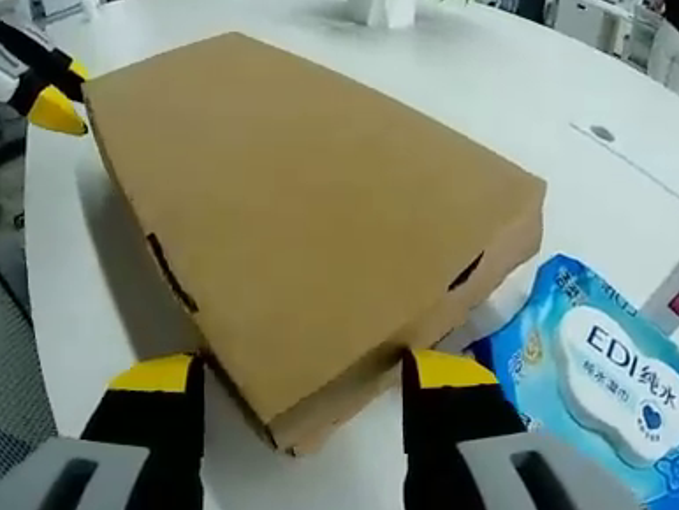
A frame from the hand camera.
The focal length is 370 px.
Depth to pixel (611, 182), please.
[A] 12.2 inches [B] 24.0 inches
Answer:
[A]
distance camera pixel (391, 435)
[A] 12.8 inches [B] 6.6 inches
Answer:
[B]
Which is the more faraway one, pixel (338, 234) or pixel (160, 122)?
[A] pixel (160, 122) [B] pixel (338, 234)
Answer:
[A]
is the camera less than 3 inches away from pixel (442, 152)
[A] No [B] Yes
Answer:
[A]
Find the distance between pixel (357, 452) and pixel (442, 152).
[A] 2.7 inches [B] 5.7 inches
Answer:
[B]
